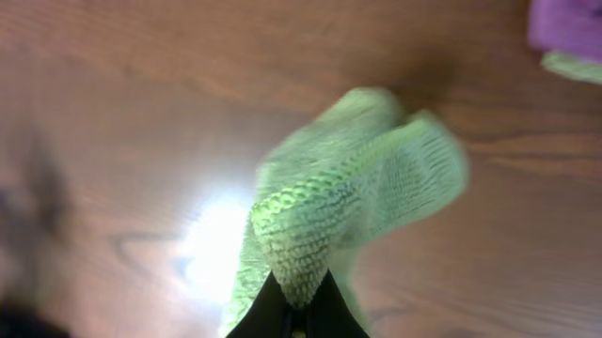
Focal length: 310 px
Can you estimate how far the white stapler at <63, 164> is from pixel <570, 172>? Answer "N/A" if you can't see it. N/A
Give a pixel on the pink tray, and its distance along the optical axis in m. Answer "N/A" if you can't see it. N/A
